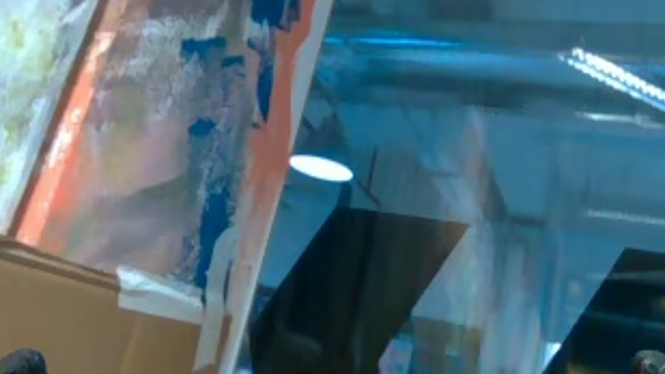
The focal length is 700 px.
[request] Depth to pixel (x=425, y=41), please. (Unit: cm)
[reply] 110.9 centimetres
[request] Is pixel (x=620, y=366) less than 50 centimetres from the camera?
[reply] no
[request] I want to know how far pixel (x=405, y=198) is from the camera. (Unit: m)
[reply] 1.036 metres
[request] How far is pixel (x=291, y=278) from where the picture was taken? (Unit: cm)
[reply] 106.2 centimetres
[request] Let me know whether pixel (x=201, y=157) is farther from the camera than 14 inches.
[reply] yes
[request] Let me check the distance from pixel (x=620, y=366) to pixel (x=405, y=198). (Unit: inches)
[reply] 14.2 inches
